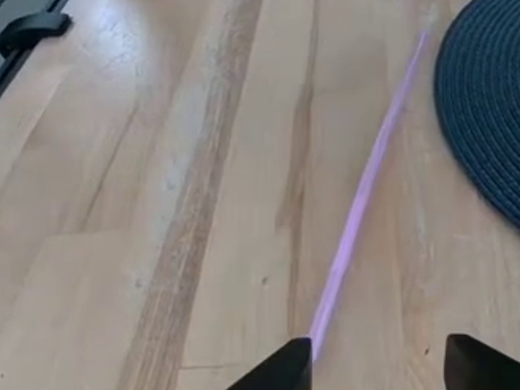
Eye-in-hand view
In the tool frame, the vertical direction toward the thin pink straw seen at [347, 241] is down.
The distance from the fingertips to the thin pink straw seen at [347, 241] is 141 mm.
